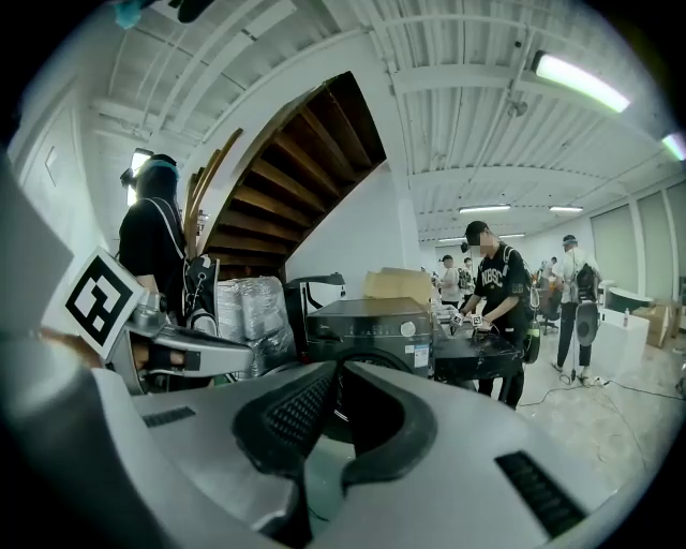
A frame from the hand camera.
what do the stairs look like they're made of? they look like they're made of wood.
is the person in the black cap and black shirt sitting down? no, they're standing
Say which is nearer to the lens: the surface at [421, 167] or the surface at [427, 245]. the surface at [421, 167]
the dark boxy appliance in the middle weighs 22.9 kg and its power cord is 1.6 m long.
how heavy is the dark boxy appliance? it weighs 22.9 kg.
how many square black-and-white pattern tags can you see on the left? there's just one.
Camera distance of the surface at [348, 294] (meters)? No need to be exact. 2.0 m
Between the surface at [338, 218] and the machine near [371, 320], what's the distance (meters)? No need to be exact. 1.6 m
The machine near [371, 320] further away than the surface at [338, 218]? no
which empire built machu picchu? the inca empire
